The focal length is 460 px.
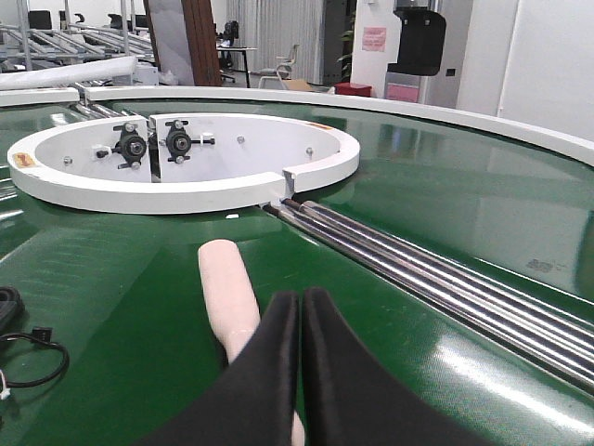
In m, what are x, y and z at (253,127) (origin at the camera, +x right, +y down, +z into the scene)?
(-0.113, -0.203, 1.147)

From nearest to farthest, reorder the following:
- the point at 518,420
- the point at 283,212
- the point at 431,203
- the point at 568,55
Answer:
the point at 518,420 < the point at 283,212 < the point at 431,203 < the point at 568,55

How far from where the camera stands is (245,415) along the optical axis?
0.212 feet

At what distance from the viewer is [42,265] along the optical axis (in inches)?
19.62

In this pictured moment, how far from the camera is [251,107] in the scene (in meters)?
1.550

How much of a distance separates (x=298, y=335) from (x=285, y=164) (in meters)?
1.028

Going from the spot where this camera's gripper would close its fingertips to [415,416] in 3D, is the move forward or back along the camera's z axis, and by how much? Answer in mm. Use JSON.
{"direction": "back", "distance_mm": 56}

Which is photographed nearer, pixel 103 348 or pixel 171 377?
pixel 171 377

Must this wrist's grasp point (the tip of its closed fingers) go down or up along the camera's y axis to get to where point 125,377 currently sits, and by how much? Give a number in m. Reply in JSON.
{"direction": "down", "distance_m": 0.098}

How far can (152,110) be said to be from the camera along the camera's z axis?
140.2 centimetres

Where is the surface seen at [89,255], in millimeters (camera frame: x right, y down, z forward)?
(-238, 53, 522)

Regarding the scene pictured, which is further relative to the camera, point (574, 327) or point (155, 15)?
point (155, 15)

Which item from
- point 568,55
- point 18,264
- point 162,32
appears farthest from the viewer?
point 568,55

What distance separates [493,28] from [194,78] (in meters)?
2.281

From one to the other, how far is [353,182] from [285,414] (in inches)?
30.33

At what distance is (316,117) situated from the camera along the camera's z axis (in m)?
1.419

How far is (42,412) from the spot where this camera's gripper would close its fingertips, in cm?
28.3

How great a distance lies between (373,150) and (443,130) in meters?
0.357

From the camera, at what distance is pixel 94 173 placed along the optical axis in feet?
3.185

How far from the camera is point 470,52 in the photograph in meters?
3.384

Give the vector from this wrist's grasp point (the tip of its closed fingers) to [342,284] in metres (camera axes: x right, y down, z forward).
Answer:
(0.045, 0.051, 0.366)

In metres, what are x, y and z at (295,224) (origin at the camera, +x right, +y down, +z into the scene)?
(-0.005, 0.022, 0.634)

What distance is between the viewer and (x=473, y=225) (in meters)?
0.663

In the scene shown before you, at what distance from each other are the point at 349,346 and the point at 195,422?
3.4cm

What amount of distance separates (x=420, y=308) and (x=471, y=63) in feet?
11.061

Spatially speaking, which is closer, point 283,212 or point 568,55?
point 283,212

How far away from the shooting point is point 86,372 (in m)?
0.352
